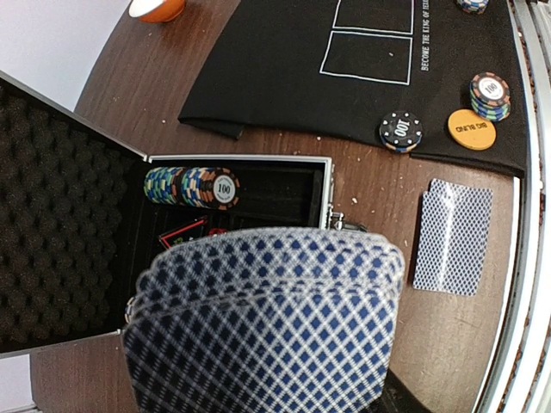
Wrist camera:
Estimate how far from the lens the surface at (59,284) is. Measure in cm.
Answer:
20.6 cm
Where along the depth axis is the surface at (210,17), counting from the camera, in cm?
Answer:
37.2 cm
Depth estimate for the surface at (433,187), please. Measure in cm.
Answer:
23.2 cm
